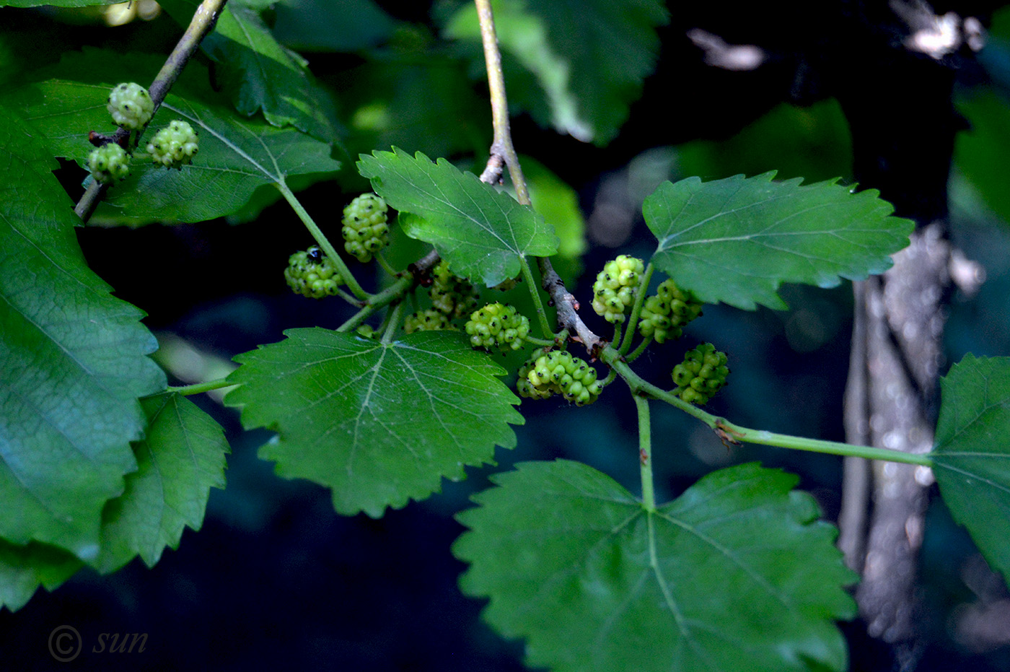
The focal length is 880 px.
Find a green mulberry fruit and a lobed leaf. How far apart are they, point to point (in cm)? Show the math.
Green mulberry fruit: pixel (558, 377), depth ≈ 17.5 cm
Lobed leaf: pixel (375, 411), depth ≈ 17.6 cm
Difference in the image plane ≈ 3.7 cm
Depth difference = 17.6 - 17.5 = 0.1 cm
Total distance = √(difference in the image plane² + depth difference²) = √(3.7² + 0.1²) = 3.7 cm
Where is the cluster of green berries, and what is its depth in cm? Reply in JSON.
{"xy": [136, 118], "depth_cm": 18.1}
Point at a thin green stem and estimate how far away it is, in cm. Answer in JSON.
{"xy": [745, 432], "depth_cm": 17.6}
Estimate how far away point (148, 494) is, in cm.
17.2
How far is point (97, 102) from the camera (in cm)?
21.2
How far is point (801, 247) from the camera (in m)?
0.177
